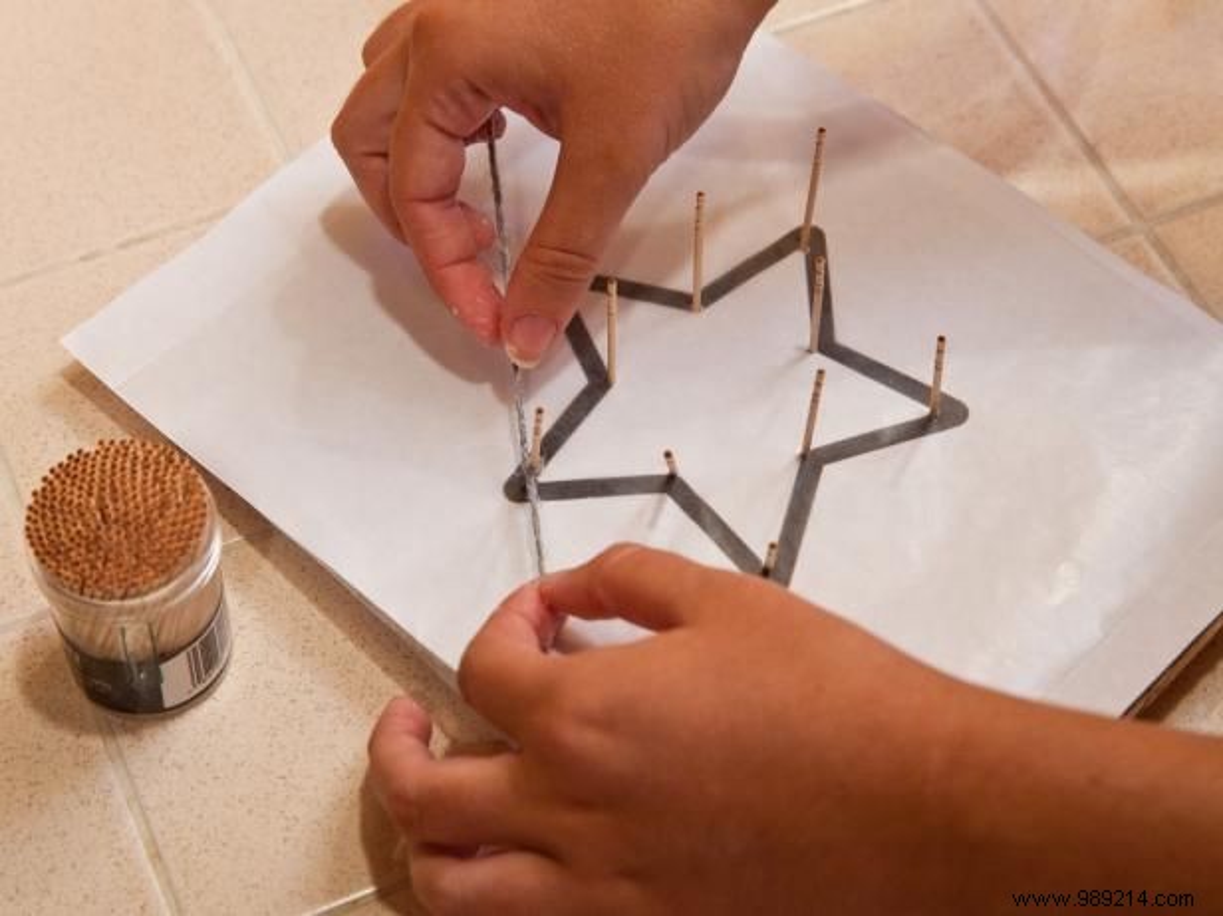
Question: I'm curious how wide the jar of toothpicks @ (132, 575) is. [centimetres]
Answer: about 5 cm

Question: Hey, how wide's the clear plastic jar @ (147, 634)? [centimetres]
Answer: about 4 cm

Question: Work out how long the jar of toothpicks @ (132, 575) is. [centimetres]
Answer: about 7 cm

